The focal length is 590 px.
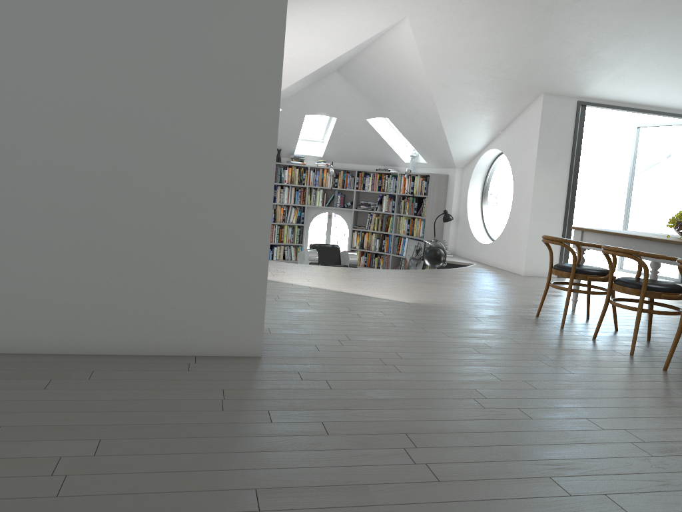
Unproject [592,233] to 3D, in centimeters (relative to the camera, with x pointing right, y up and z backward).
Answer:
(231, 5, -542)

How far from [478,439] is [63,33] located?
8.98 feet

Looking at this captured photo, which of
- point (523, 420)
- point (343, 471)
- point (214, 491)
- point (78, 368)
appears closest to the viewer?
point (214, 491)

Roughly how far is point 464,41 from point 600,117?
17.8 metres

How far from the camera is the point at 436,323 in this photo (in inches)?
180

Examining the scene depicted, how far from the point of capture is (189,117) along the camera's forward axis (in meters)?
3.12

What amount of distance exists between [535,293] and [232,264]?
4.34m

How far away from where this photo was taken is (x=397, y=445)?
2318 mm

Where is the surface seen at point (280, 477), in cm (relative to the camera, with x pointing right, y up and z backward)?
(-21, -81, -200)

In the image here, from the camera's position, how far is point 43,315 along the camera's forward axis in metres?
3.06

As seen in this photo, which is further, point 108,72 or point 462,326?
point 462,326

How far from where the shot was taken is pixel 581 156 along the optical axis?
22.6 m

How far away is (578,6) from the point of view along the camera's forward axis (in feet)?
20.4

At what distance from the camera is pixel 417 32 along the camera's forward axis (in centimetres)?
658

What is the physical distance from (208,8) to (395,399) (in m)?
2.21

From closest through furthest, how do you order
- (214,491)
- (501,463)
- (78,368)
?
1. (214,491)
2. (501,463)
3. (78,368)

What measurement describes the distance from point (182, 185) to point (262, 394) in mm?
1183

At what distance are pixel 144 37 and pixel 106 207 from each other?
900 millimetres

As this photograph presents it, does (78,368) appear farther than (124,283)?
No

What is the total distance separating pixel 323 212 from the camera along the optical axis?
1208cm

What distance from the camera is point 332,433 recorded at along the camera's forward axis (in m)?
2.38

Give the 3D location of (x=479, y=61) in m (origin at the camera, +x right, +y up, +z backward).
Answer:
(1.67, 2.13, -7.13)

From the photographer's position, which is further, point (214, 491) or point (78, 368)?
point (78, 368)
